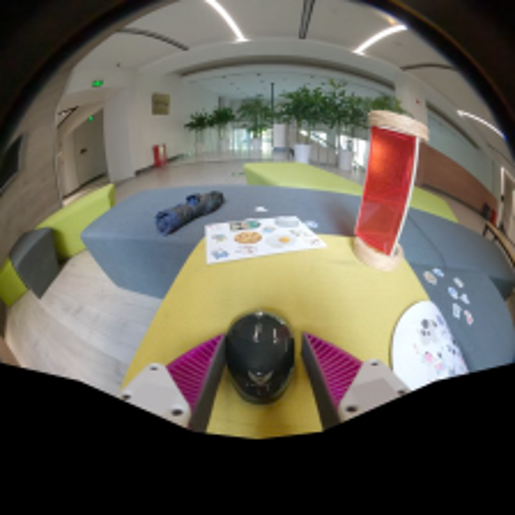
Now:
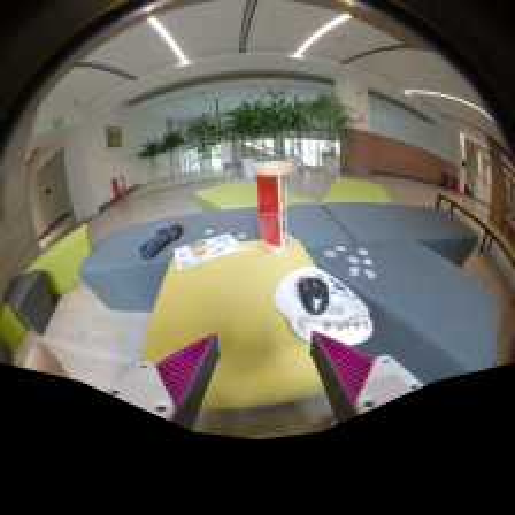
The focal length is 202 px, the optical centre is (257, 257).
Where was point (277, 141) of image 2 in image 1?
[331, 134]
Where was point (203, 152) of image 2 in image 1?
[254, 133]
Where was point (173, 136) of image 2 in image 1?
[224, 112]
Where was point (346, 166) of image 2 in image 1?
hidden
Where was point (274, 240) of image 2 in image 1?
[381, 243]
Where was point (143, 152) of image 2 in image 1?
[190, 124]
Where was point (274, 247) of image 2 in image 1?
[379, 255]
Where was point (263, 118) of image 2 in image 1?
[322, 105]
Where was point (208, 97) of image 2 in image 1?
[263, 79]
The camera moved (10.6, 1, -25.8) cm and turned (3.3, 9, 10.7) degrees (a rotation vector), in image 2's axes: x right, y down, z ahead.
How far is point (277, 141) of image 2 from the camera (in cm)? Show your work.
In image 1: (331, 134)
Lens distortion: too large to triangulate
Estimated depth ~ 438.3 cm
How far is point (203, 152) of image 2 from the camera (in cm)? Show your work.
In image 1: (254, 133)
Lens distortion: too large to triangulate
Estimated depth ~ 539.5 cm
